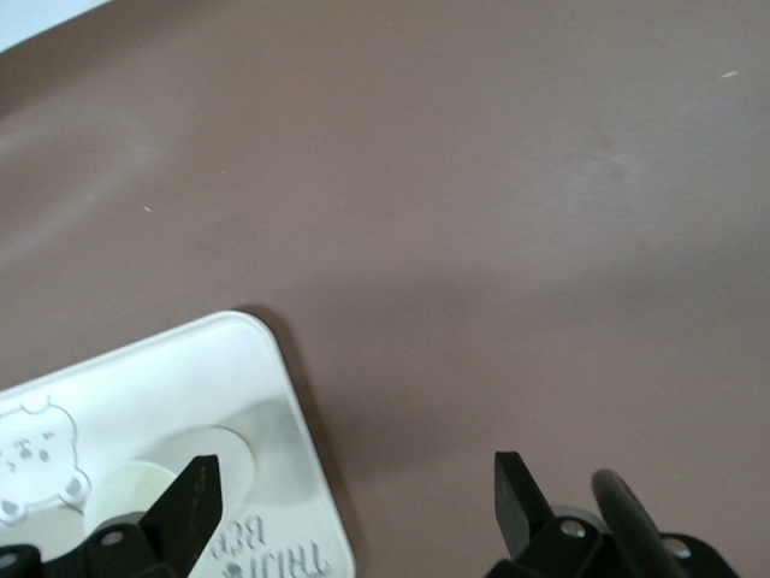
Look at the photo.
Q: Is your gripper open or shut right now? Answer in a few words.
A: It is open.
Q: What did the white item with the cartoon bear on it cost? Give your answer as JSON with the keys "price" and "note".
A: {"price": null, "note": "I can't tell the price from the photo."}
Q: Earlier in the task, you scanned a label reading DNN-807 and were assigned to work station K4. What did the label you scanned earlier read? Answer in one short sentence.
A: The label read DNN-807.
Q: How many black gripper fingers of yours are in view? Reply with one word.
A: Two
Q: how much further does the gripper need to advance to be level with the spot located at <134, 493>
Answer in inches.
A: 4.5
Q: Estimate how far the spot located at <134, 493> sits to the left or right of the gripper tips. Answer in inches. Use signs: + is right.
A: -5.7
